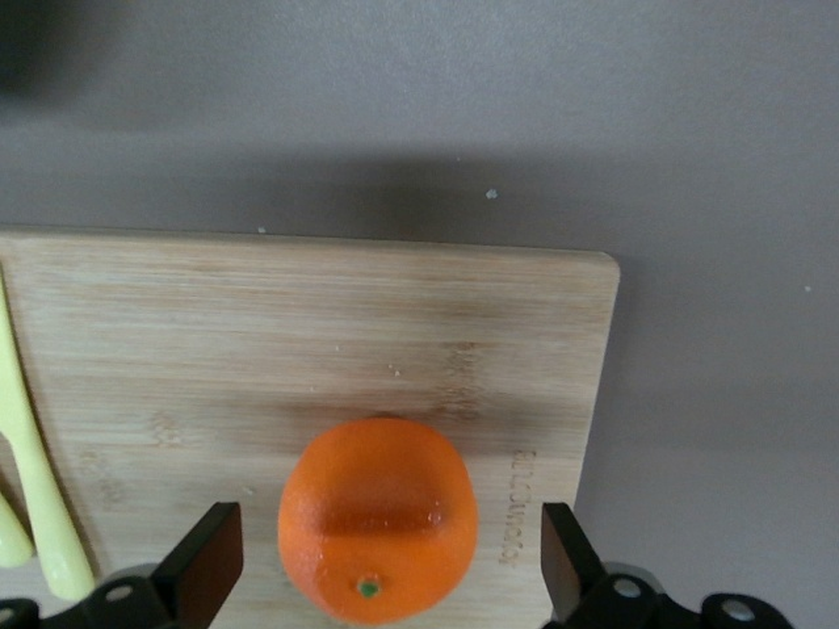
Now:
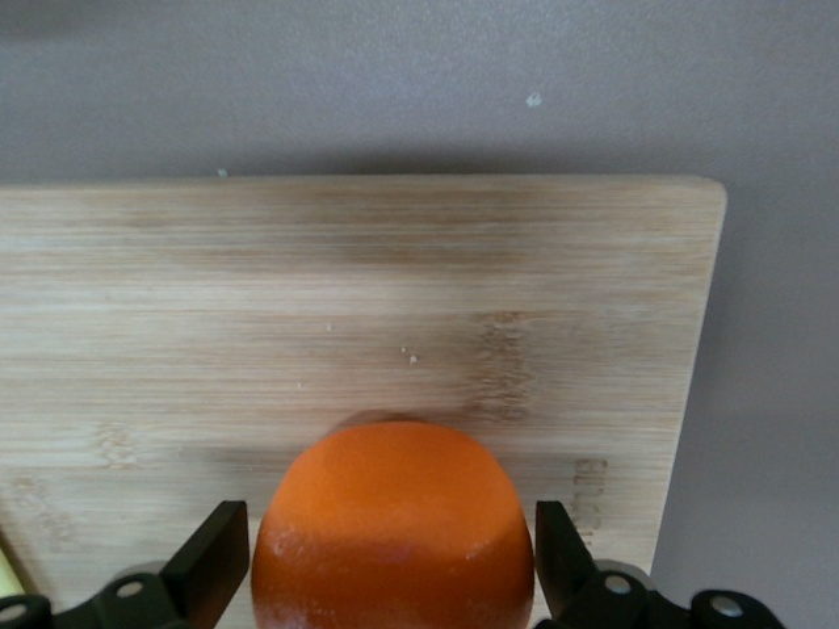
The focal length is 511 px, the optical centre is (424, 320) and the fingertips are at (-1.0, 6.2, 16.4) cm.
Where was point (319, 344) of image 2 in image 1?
[329, 360]
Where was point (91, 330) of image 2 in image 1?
[157, 342]
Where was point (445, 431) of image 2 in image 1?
[419, 427]
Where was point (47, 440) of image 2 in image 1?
[112, 423]
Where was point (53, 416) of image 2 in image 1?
[119, 405]
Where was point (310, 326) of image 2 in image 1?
[323, 346]
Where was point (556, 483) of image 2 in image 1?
[499, 467]
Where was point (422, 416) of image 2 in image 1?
[401, 415]
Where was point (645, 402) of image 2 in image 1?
[563, 410]
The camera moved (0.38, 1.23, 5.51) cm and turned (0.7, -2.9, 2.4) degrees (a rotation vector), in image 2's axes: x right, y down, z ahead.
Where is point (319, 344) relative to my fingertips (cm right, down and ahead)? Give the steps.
Same point in image 1: (329, 360)
Lens distortion: small
Corrected for the turn = (329, 360) rotated by (-0.7, 2.9, -2.4) degrees = (357, 369)
Disparity in x = 357 - 319 = 38 px
Pixels from centre = 357 - 424 = -67 px
Depth = (focal length * move right - pixels from centre * move ahead) / disparity = (511 * 0.38 - (-67) * 5.51) / 38 = (194.18 - (-369.17)) / 38 = 563.35 / 38 = 14.8 cm
Right of the camera = (x - centre x) * depth / focal length = (319 - 424) * 14.8 / 511 = -3.0 cm
Down from the camera = (y - centre y) * depth / focal length = (344 - 320) * 14.8 / 511 = 0.7 cm
Offset = (right, down, depth) - fingertips = (-3.0, 0.7, 14.8) - (-1.0, 6.2, 16.4) = (-2.0, -5.5, -1.6) cm
Between the fingers? no
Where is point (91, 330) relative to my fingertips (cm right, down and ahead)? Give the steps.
Same point in image 1: (157, 342)
Lens distortion: small
Corrected for the turn = (157, 342) rotated by (-0.7, 2.9, -2.4) degrees = (190, 358)
Disparity in x = 190 - 91 = 99 px
Pixels from centre = 190 - 424 = -234 px
Depth = (focal length * move right - pixels from centre * move ahead) / disparity = (511 * 0.38 - (-234) * 5.51) / 99 = (194.18 - (-1289.34)) / 99 = 1483.52 / 99 = 15.0 cm
Right of the camera = (x - centre x) * depth / focal length = (91 - 424) * 15.0 / 511 = -9.8 cm
Down from the camera = (y - centre y) * depth / focal length = (330 - 320) * 15.0 / 511 = 0.3 cm
Offset = (right, down, depth) - fingertips = (-9.8, 0.3, 15.0) - (-1.0, 6.2, 16.4) = (-8.8, -5.9, -1.4) cm
Between the fingers? no
